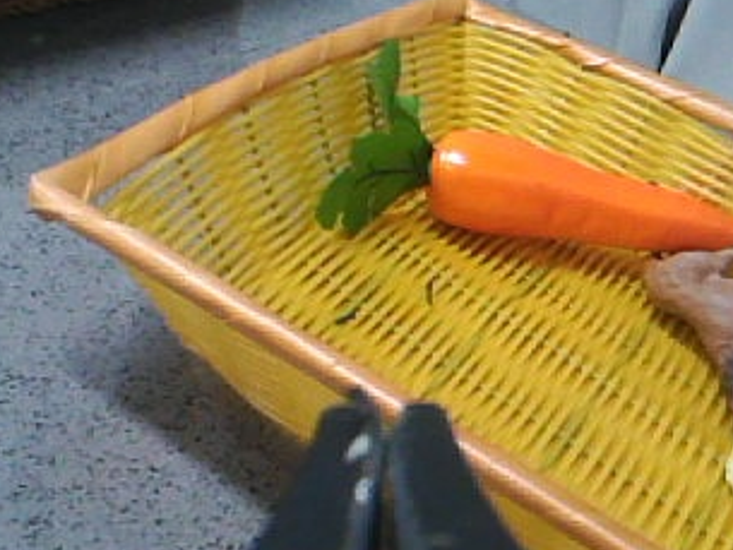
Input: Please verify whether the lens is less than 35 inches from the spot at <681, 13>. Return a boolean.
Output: True
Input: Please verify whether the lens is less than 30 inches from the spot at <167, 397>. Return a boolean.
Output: True
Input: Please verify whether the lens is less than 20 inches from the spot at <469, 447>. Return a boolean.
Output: True
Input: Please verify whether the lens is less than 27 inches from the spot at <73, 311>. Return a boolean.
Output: True
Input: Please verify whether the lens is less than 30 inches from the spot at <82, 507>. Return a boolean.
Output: True
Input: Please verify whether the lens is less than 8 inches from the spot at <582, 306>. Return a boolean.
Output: False
